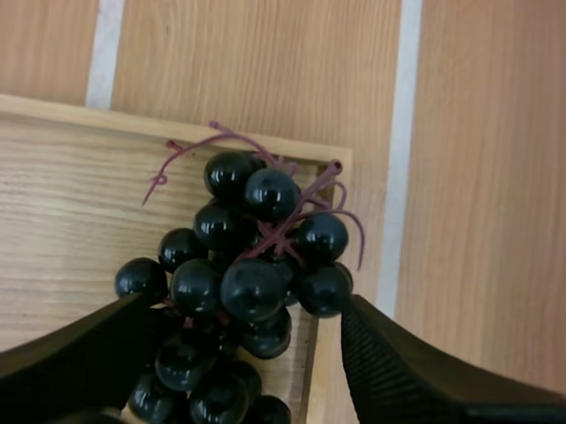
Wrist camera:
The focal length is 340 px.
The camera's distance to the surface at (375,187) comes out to 19cm.
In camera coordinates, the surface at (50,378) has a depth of 7cm.
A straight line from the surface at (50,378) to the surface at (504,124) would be 24cm long.
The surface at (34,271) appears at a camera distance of 16cm.
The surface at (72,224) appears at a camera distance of 16cm.
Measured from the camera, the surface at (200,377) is 12cm away.
